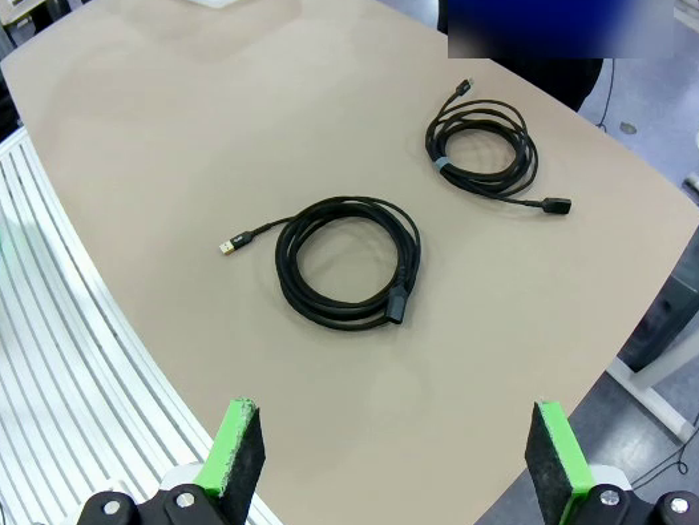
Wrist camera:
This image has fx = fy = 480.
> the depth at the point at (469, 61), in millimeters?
648mm
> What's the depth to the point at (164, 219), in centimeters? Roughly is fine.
53cm
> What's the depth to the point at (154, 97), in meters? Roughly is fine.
0.65m
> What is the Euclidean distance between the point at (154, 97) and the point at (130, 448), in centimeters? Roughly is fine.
49cm
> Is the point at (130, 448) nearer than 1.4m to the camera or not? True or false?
true
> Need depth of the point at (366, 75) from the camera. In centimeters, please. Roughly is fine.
64cm
